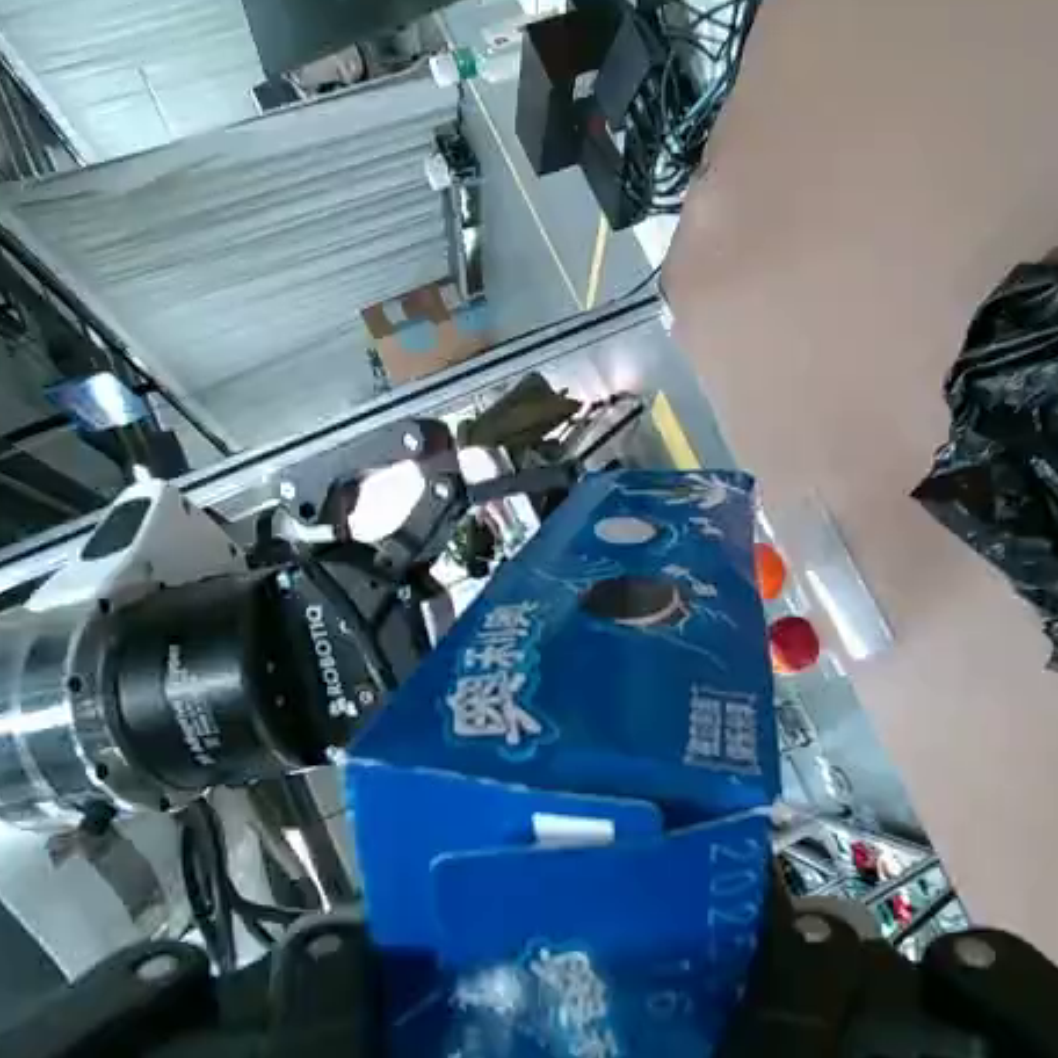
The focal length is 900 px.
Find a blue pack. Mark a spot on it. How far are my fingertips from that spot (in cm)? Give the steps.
Where the fingertips would meet: at (605, 843), depth ≈ 15.6 cm
Blue pack: at (562, 790), depth ≈ 10.0 cm
Forward = object depth - fingertip depth = 10.0 - 15.6 = -5.6 cm
Right of the fingertips ≈ -0.2 cm
Down from the fingertips ≈ -2.5 cm
Straight-line distance = √(forward² + right² + down²) = √((-5.6)² + (-0.2)² + (-2.5)²) = 6.1 cm
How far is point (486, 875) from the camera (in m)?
0.10
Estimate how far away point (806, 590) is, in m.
1.22
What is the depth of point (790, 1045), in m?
0.08
